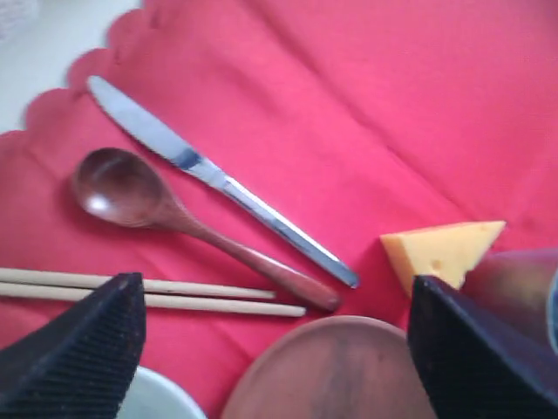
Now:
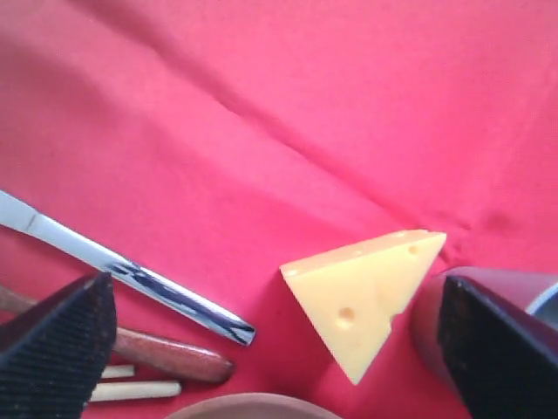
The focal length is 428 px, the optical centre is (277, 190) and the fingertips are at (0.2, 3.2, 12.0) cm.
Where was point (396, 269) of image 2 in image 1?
[471, 239]
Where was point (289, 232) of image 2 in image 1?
[387, 213]
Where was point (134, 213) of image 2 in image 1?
[285, 182]
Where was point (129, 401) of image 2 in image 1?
[268, 315]
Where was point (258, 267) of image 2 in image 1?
[364, 234]
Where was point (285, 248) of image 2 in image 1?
[384, 224]
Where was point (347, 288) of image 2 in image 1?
[437, 248]
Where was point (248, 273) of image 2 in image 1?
[357, 238]
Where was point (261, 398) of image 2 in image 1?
[364, 320]
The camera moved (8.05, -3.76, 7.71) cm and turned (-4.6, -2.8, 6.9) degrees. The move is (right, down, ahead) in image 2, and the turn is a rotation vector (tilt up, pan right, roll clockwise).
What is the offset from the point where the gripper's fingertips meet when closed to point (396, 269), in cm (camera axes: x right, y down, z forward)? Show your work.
Match in image 1: (471, 239)
Lens distortion: small
Corrected for the turn = (471, 239) rotated by (4.6, 2.8, -6.9) degrees = (499, 180)
Parallax in x = 499 − 396 = 103 px
Pixels from centre = 499 − 277 = 222 px
Depth = (focal length × move right − pixels from centre × move ahead) ÷ parallax = (428 × 8.05 − 222 × 7.71) ÷ 103 = (3445.4 − 1711.62) ÷ 103 = 1733.78 ÷ 103 = 16.8 cm
Right of the camera = (x − centre x) × depth ÷ focal length = (396 − 277) × 16.8 ÷ 428 = 4.7 cm
Down from the camera = (y − centre y) × depth ÷ focal length = (269 − 190) × 16.8 ÷ 428 = 3.1 cm
From the fingertips = (right, down, depth) − fingertips = (4.7, 3.1, 16.8) − (0.2, 3.2, 12.0) = (4.5, -0.1, 4.8) cm
Between the fingers? no
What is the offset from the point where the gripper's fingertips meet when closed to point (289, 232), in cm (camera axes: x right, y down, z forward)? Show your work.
Match in image 1: (387, 213)
Lens distortion: small
Corrected for the turn = (387, 213) rotated by (4.6, 2.8, -6.9) degrees = (410, 164)
Parallax in x = 410 − 289 = 121 px
Pixels from centre = 410 − 277 = 133 px
Depth = (focal length × move right − pixels from centre × move ahead) ÷ parallax = (428 × 8.05 − 133 × 7.71) ÷ 121 = (3445.4 − 1025.43) ÷ 121 = 2419.97 ÷ 121 = 20.0 cm
Right of the camera = (x − centre x) × depth ÷ focal length = (289 − 277) × 20.0 ÷ 428 = 0.6 cm
Down from the camera = (y − centre y) × depth ÷ focal length = (232 − 190) × 20.0 ÷ 428 = 2.0 cm
From the fingertips = (right, down, depth) − fingertips = (0.6, 2.0, 20.0) − (0.2, 3.2, 12.0) = (0.4, -1.2, 8.0) cm
Between the fingers? no
